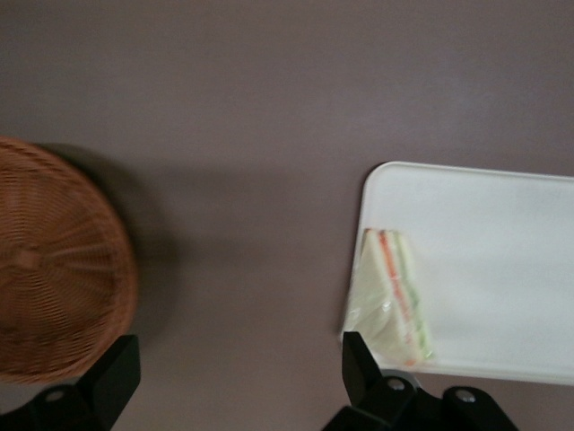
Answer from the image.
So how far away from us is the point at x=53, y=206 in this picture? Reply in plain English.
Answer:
Roughly 41.0 cm.
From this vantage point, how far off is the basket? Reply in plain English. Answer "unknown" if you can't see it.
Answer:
Approximately 42.7 cm.
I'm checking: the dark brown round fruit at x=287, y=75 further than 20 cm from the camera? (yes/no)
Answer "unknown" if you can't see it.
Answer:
unknown
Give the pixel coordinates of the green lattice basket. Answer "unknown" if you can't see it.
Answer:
unknown
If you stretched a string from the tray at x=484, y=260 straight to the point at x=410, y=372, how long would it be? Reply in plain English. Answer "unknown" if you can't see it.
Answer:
17.4 cm
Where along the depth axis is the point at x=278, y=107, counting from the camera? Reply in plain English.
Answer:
I'd estimate 39.2 cm.
